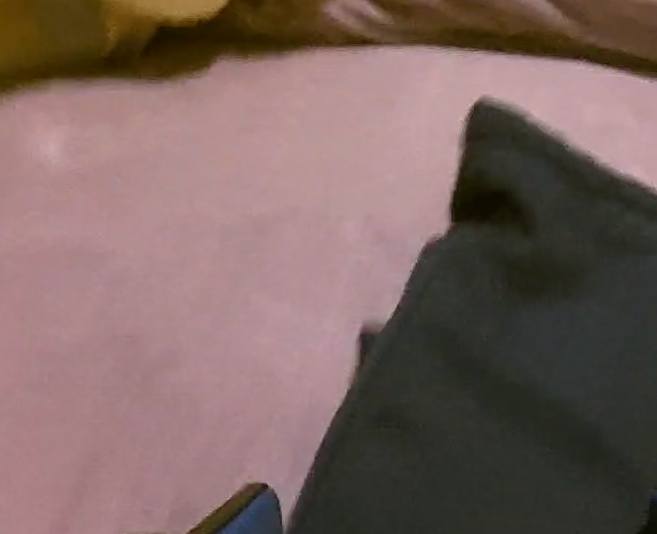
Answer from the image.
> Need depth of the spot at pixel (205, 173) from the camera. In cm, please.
45.7 centimetres.
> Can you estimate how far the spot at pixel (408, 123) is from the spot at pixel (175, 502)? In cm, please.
34.8 centimetres.
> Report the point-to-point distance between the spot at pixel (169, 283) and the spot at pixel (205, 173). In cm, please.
12.9 centimetres.
